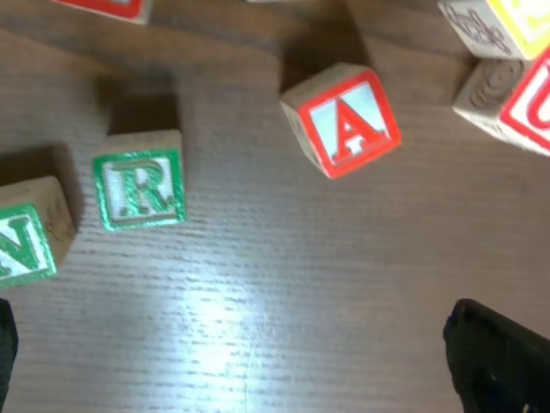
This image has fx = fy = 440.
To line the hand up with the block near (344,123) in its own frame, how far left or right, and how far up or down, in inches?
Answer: 1.6 in to the right, then 0.8 in up.
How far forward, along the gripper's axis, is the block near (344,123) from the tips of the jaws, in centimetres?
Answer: Approximately 7.1 cm.
